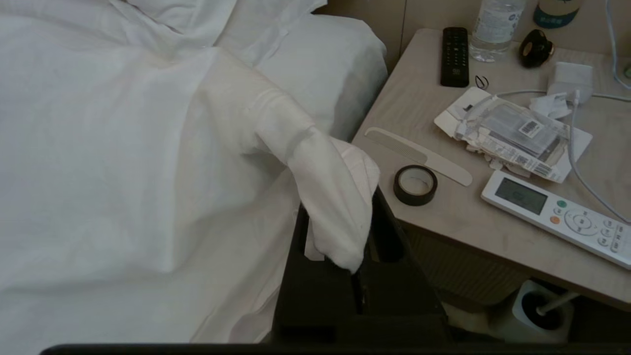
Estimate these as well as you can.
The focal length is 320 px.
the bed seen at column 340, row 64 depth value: 21 inches
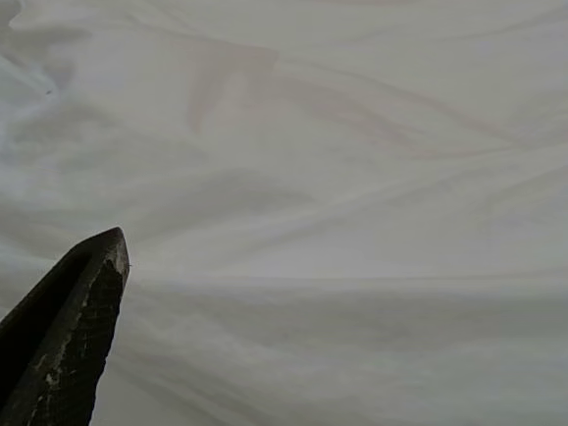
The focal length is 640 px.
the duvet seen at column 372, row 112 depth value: 17 inches
